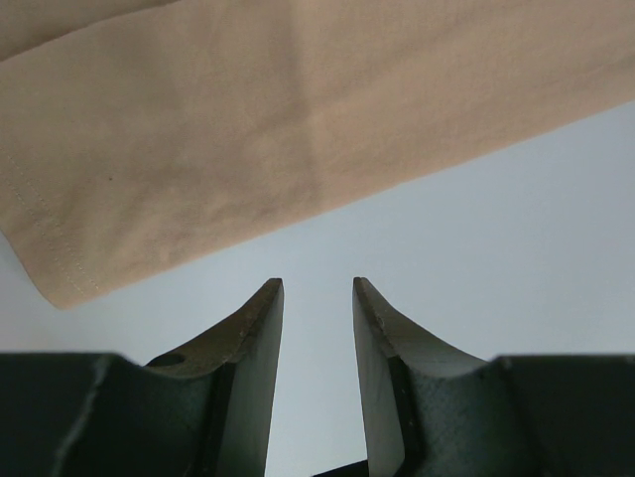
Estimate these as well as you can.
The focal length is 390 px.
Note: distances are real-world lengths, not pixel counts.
What is the Euclidean distance between the spot at pixel x=388, y=79 and the spot at pixel x=182, y=213?
approx. 11.5 cm

Check which of the spot at pixel x=217, y=273 and the spot at pixel x=270, y=458 is farther from the camera.
the spot at pixel x=270, y=458

What is the distance between the camera and the spot at pixel x=388, y=79?
approx. 17.8 cm

How far away does the spot at pixel x=357, y=56 sit from the point where this was shot?
approx. 17.1 cm

What depth does the camera see the spot at pixel x=182, y=213 at?
approx. 18.6 cm

Guess how far the spot at pixel x=490, y=296 is from the lens.
approx. 26.8 cm

Check whether the distance from the camera to the spot at pixel x=498, y=211 exceeds 52 cm. Reply YES or NO.
NO

